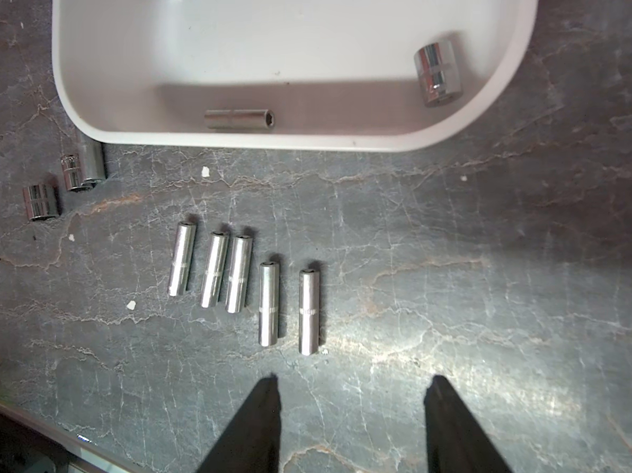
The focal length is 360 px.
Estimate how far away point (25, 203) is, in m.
0.283
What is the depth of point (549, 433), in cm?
17.8
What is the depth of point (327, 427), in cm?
21.8
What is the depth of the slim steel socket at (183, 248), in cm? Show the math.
Actual size ≈ 4.8 cm
Edge pixels: (176, 296), (187, 223)
Size in pixels = √((187 − 176)² + (296 − 223)²) = 74 px
Distance from the camera = focal length × actual size ÷ size in pixels = 360 × 4.8 ÷ 74 = 23.4 cm
